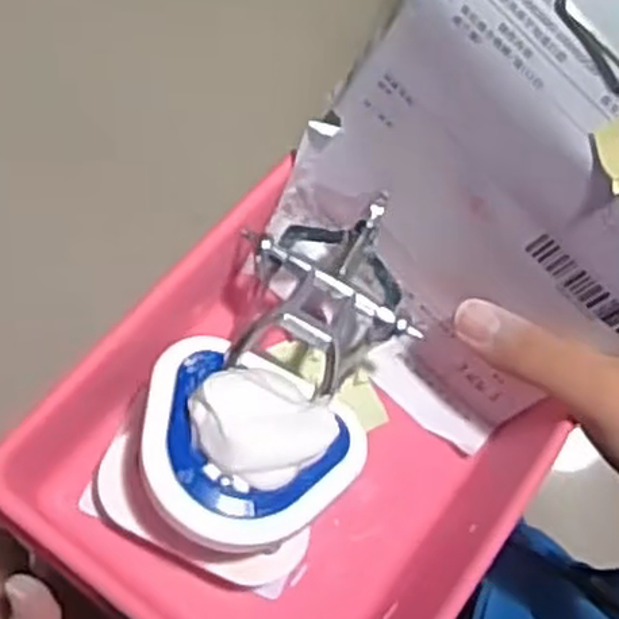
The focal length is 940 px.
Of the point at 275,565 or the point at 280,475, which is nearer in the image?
the point at 280,475

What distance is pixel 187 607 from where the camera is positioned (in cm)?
36.4

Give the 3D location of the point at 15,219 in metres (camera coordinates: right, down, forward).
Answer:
(-0.542, -0.167, 1.807)

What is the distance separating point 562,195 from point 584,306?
50 mm

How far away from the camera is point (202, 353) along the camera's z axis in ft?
1.11

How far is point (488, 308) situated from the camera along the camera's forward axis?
0.36m

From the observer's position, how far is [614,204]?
30.1 cm

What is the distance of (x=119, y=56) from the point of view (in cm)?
174.7

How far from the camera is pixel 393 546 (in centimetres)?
38.7

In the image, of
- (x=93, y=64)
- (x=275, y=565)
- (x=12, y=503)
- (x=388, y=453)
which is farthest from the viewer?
(x=93, y=64)

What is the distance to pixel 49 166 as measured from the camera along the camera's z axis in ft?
5.86

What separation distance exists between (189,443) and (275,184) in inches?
4.17

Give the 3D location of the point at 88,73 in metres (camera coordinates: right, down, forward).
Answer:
(-0.397, -0.427, 1.748)

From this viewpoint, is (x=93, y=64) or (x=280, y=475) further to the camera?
(x=93, y=64)

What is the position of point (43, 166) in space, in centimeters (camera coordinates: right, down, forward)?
(-48.4, -26.2, 178.1)

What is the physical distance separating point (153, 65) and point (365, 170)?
1.48 metres

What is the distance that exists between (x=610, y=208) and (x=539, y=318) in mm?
64

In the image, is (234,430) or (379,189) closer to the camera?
(234,430)

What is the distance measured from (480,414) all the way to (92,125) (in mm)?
1506

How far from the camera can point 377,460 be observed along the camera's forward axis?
0.40m

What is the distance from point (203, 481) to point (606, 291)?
0.15 meters

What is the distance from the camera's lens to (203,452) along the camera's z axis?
1.042 ft

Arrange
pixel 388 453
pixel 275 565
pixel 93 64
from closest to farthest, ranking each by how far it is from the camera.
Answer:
pixel 275 565, pixel 388 453, pixel 93 64
